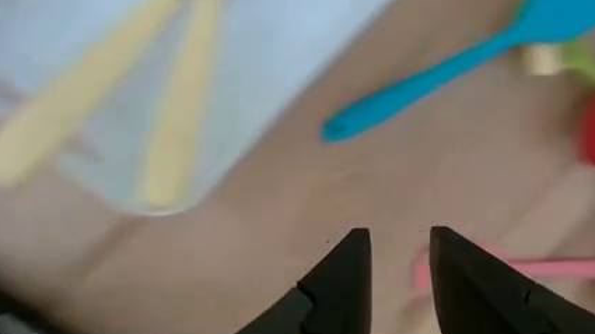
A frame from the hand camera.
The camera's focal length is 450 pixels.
Prompt: What's the distance to pixel (507, 139) from the camera position (cm)?
Response: About 30.3 cm

Prompt: dist pixel (436, 0) to the blue spatula at (564, 7) (cm)?
Response: About 7.8 cm

Prompt: What depth does the camera see pixel (286, 84) at (cm)?
Response: About 21.2 cm

